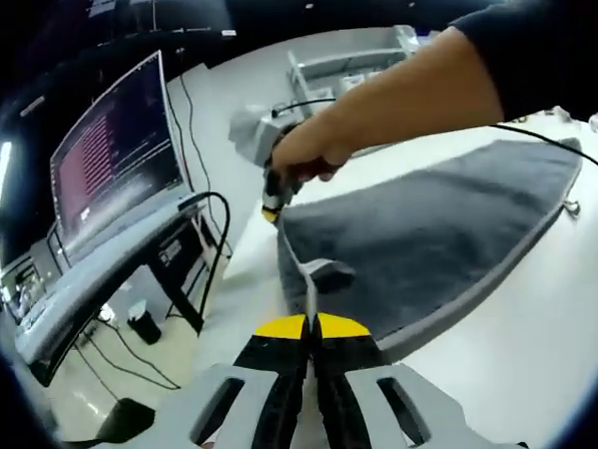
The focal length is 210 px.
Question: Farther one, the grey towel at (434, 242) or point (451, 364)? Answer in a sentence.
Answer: It's the grey towel at (434, 242).

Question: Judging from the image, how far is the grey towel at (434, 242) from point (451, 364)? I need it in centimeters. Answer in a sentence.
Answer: I'd say 12.6 cm.

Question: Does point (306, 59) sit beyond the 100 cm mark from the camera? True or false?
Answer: True

